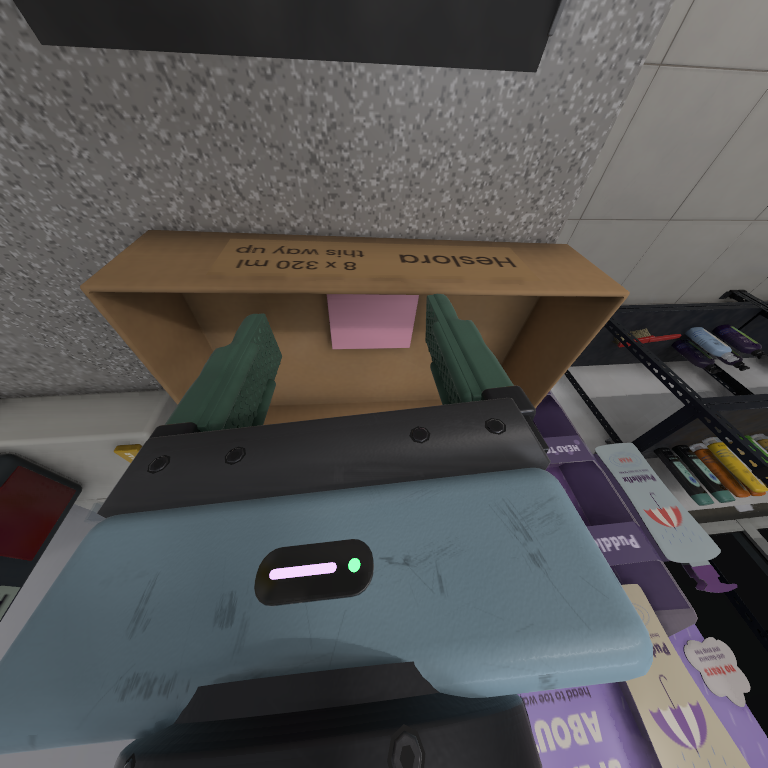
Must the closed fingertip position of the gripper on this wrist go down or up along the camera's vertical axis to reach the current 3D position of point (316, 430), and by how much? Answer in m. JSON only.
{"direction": "down", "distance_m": 0.043}

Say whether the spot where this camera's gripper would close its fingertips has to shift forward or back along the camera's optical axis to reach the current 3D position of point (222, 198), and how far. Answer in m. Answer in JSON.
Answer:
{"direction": "forward", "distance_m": 0.026}

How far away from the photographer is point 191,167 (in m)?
0.162

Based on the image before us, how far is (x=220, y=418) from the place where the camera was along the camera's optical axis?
8.8cm

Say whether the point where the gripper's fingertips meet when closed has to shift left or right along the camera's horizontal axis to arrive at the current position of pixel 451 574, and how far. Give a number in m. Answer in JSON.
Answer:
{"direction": "right", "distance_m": 0.029}

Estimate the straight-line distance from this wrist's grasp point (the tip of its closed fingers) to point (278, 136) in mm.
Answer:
119

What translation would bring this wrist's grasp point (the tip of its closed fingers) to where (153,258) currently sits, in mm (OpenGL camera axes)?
(-116, 42, -9)

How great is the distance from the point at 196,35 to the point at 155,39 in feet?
0.063

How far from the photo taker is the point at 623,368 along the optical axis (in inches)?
63.37

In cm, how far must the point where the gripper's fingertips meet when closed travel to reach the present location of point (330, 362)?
14.4

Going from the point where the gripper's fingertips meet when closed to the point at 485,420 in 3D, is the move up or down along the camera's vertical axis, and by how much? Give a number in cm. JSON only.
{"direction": "down", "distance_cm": 4.0}

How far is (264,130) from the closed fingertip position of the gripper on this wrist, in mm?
123

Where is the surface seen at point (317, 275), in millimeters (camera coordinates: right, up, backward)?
(-39, 63, -158)

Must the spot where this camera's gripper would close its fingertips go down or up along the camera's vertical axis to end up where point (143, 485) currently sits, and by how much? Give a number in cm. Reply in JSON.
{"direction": "down", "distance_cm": 5.3}

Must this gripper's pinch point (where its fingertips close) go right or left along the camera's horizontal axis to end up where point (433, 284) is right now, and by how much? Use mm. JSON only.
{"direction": "right", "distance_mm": 48}

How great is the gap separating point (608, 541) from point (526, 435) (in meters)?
1.016

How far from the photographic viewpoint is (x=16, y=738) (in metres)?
0.035

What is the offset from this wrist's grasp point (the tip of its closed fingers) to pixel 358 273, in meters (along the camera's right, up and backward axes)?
(0.003, 0.035, -0.013)

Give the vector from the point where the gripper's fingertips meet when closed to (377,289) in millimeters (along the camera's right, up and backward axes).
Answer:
(15, 22, -5)

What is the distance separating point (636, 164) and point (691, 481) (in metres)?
1.164
